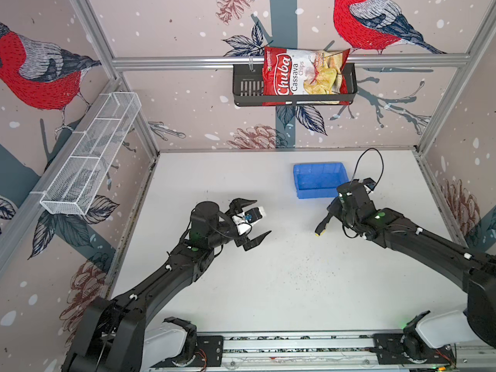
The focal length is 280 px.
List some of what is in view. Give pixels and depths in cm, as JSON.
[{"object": "blue plastic bin", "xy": [312, 181], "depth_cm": 110.6}, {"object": "white wire mesh shelf", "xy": [77, 184], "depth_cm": 72.5}, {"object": "red cassava chips bag", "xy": [287, 71], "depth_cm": 89.2}, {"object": "aluminium mounting rail", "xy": [244, 351], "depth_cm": 75.8}]
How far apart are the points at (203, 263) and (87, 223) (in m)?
0.467
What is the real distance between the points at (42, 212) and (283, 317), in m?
0.664
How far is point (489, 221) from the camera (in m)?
0.886
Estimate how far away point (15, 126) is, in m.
0.625
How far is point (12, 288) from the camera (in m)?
0.615
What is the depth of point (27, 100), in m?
0.655
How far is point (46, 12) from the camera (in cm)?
69.0
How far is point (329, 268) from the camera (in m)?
0.897
